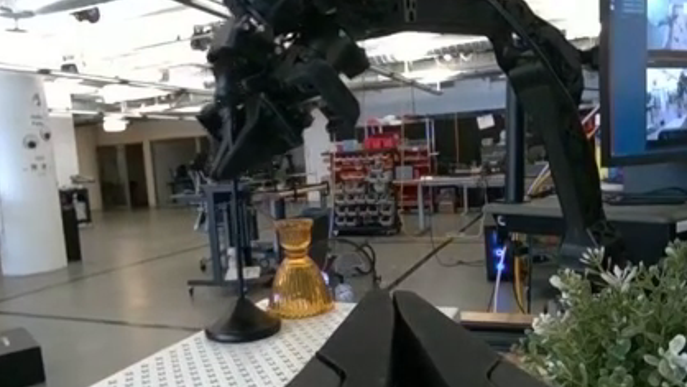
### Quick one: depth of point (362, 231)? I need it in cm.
Maybe 461.4 centimeters.

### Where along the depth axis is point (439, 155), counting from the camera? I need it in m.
Estimated at 4.895 meters.

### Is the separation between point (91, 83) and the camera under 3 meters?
nope

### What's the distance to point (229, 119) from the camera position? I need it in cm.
It's roughly 47.6 centimeters from the lens.

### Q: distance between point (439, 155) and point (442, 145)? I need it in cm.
The distance is about 9.6 centimeters.

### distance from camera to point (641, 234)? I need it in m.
Somewhere near 0.802 meters.

